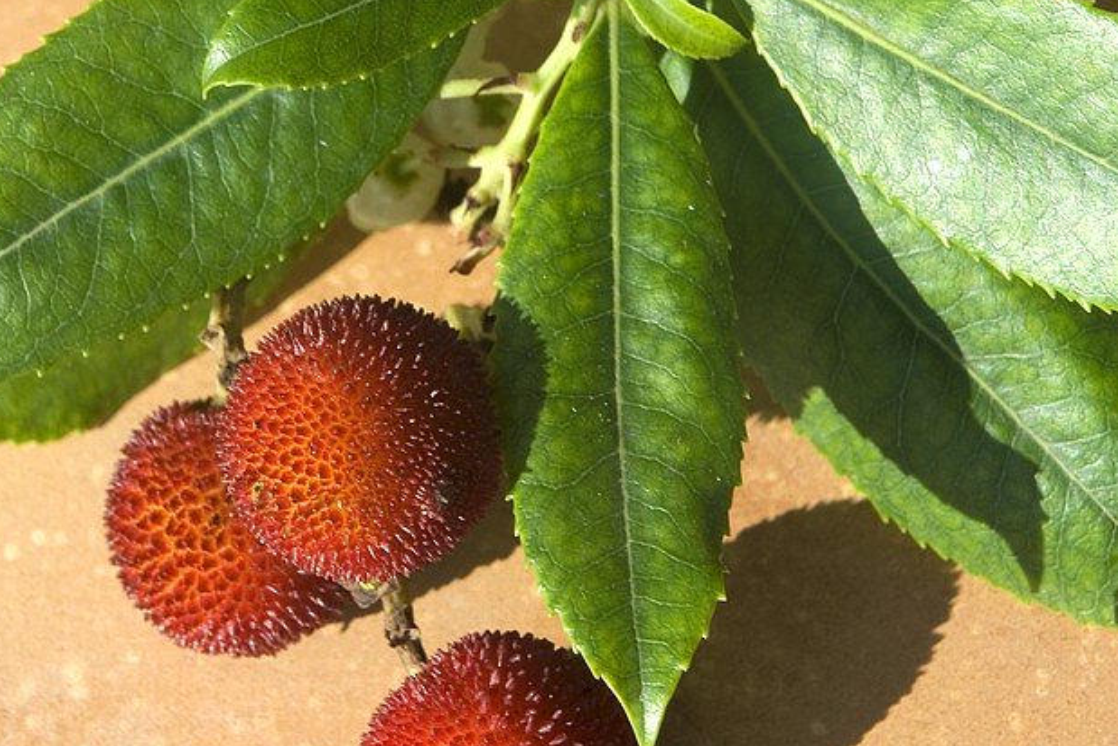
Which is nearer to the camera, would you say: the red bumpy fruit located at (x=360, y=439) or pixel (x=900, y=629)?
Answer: The red bumpy fruit located at (x=360, y=439).
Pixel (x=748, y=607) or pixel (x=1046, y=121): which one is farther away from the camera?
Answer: Pixel (x=748, y=607).
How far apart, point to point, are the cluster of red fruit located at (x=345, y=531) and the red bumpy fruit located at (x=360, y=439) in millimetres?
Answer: 7 mm.
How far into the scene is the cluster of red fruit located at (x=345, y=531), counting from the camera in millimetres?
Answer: 210 mm.
